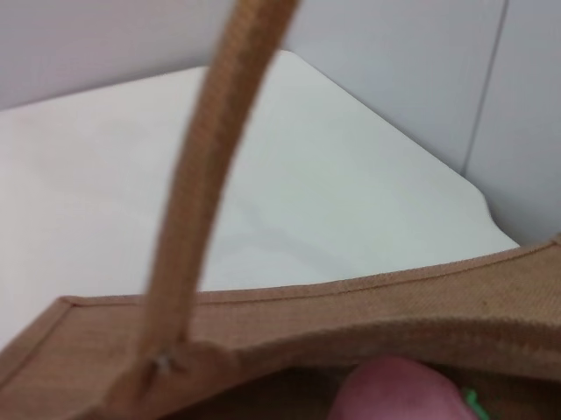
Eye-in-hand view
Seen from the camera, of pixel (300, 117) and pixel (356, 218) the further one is pixel (300, 117).
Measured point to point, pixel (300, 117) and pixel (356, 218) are 18.1 centimetres apart.
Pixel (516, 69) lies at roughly 42.2 centimetres from the camera.
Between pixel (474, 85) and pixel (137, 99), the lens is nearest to pixel (474, 85).
